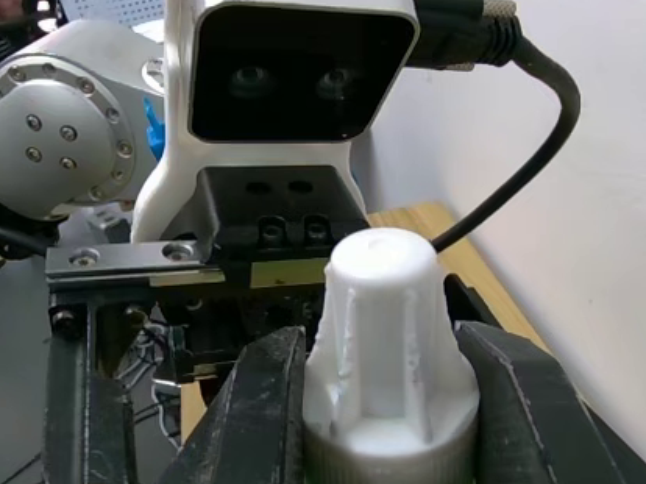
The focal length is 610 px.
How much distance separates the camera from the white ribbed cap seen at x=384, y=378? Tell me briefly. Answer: Approximately 7.7 cm.
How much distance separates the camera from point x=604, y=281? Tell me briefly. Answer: Approximately 39.2 cm.
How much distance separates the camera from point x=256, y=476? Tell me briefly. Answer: Approximately 6.2 cm.
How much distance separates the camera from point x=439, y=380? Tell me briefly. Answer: Approximately 8.0 cm.
